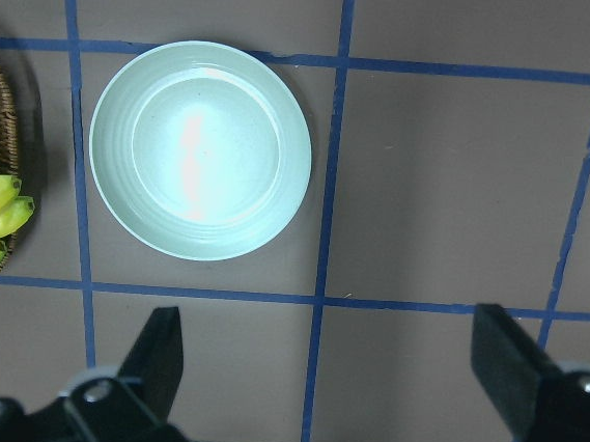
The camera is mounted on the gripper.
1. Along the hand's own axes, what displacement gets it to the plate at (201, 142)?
Left by 99 mm, up by 29 mm, forward by 292 mm
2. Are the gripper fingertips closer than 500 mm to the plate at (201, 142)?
Yes
